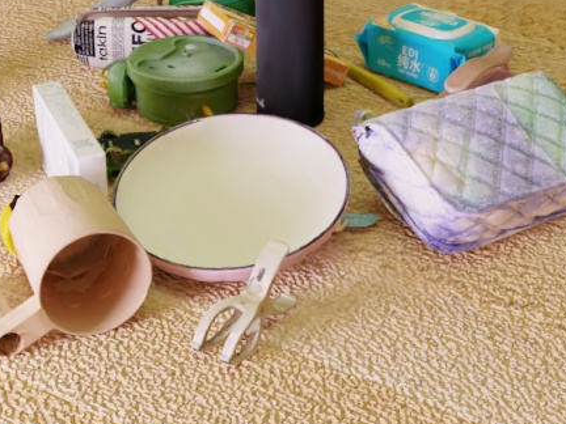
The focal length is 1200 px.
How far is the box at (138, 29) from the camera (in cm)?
131.5
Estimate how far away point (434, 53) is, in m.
1.247
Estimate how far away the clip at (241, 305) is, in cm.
85.8
